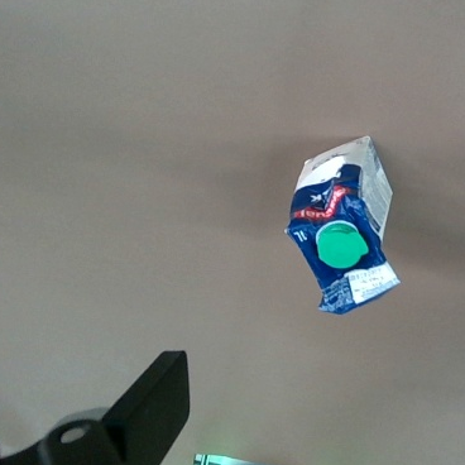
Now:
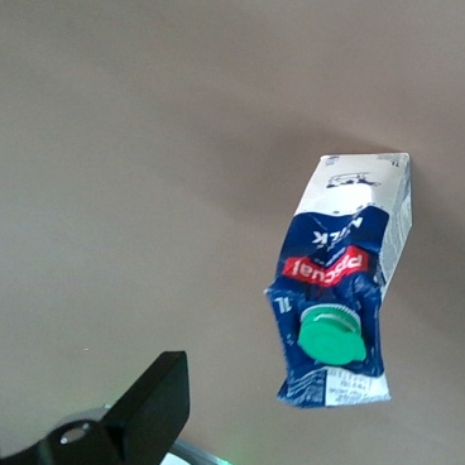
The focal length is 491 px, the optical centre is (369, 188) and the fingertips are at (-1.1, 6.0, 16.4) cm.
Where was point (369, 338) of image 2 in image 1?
[366, 236]
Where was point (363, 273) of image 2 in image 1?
[348, 195]
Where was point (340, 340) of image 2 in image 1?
[346, 242]
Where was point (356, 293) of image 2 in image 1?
[347, 209]
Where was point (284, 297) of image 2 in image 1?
[300, 230]
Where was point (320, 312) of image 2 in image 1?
[327, 229]
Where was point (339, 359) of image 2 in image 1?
[351, 260]
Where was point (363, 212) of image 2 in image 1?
[340, 169]
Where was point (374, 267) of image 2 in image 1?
[356, 194]
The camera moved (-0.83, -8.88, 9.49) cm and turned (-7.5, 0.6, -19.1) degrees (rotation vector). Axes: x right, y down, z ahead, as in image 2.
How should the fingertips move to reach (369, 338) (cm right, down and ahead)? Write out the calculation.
In image 1: (366, 236)
Lens distortion: small
With the camera's turn undone = (366, 236) rotated by (7.5, -0.6, 19.1) degrees = (356, 168)
Parallax in y = 168 − 338 = -170 px
Pixels from centre = 168 − 188 = -20 px
Depth = (focal length × move down − pixels from centre × move ahead) ÷ parallax = (491 × (-8.88) − (-20) × 9.49) ÷ (-170) = (-4360.08 − (-189.8)) ÷ (-170) = -4170.28 ÷ (-170) = 24.5 cm
Right of the camera = (x − centre x) × depth ÷ focal length = (369 − 369) × 24.5 ÷ 491 = 0.0 cm
Down from the camera = (y − centre y) × depth ÷ focal length = (338 − 188) × 24.5 ÷ 491 = 7.5 cm
Offset = (right, down, depth) − fingertips = (0.0, 7.5, 24.5) − (-1.1, 6.0, 16.4) = (1.1, 1.5, 8.1) cm
If I closed now, would that point be between the fingertips? no
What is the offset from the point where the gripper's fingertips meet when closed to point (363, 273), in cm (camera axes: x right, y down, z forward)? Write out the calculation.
In image 1: (348, 195)
Lens distortion: small
With the camera's turn undone = (348, 195) rotated by (7.5, -0.6, 19.1) degrees = (352, 123)
Parallax in y = 123 − 273 = -150 px
Pixels from centre = 123 − 188 = -65 px
Depth = (focal length × move down − pixels from centre × move ahead) ÷ parallax = (491 × (-8.88) − (-65) × 9.49) ÷ (-150) = (-4360.08 − (-616.85)) ÷ (-150) = -3743.23 ÷ (-150) = 25.0 cm
Right of the camera = (x − centre x) × depth ÷ focal length = (363 − 369) × 25.0 ÷ 491 = -0.3 cm
Down from the camera = (y − centre y) × depth ÷ focal length = (273 − 188) × 25.0 ÷ 491 = 4.3 cm
Offset = (right, down, depth) − fingertips = (-0.3, 4.3, 25.0) − (-1.1, 6.0, 16.4) = (0.8, -1.7, 8.6) cm
If I closed now, would that point be between the fingertips? no
